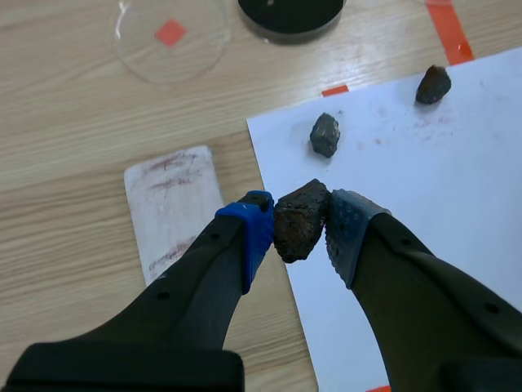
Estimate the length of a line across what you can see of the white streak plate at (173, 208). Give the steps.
Actual size ≈ 6.1 cm
Opposite edges: (133, 224), (223, 204)
Apparent size = √((223 - 133)² + (224 - 204)²) = 92 px
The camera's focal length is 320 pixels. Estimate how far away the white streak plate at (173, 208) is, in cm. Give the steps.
Distance from the camera = focal length · actual size / apparent size = 320 · 6.1 / 92 = 21.2 cm
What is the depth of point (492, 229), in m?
0.22
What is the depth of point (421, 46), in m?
0.24
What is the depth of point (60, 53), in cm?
24.6
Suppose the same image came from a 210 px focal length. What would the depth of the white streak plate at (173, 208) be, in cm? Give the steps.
Distance from the camera = focal length · actual size / apparent size = 210 · 6.1 / 92 = 13.9 cm
